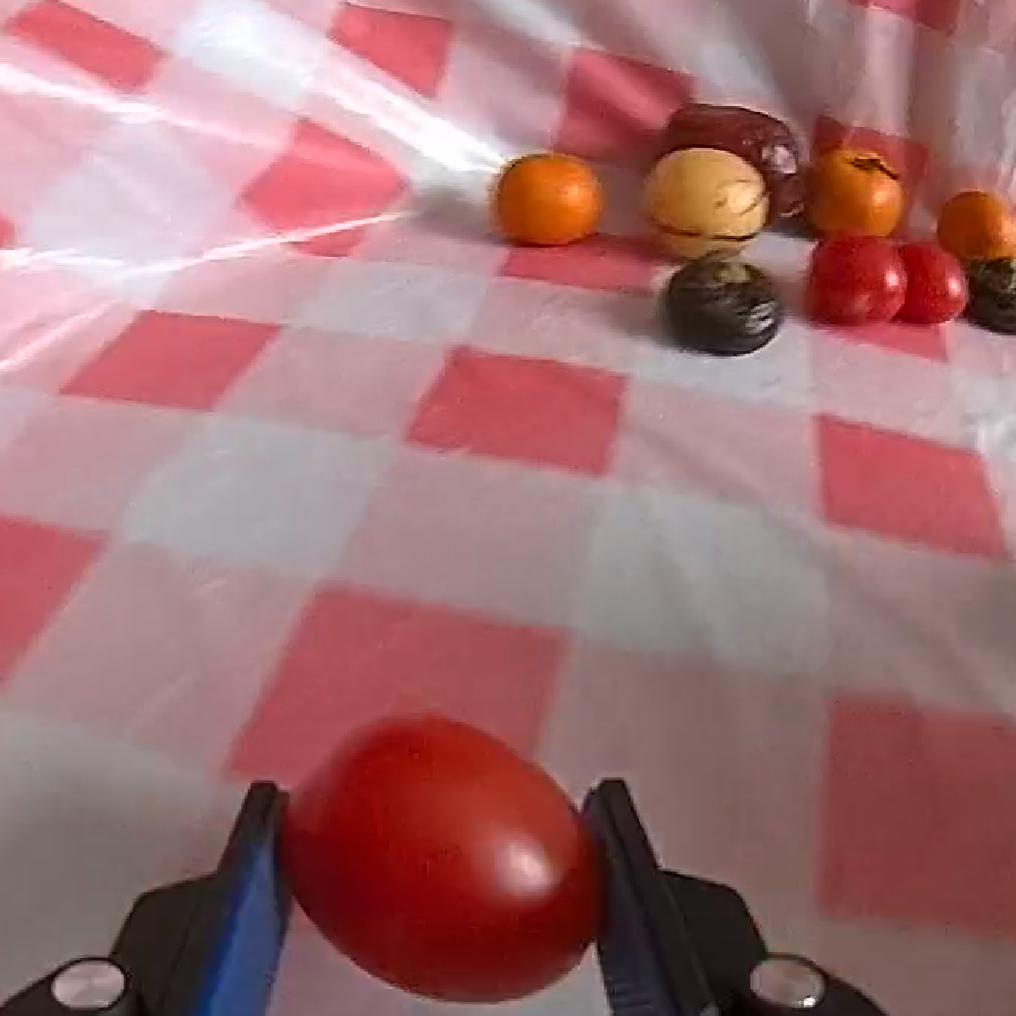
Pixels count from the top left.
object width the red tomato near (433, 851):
38 millimeters.
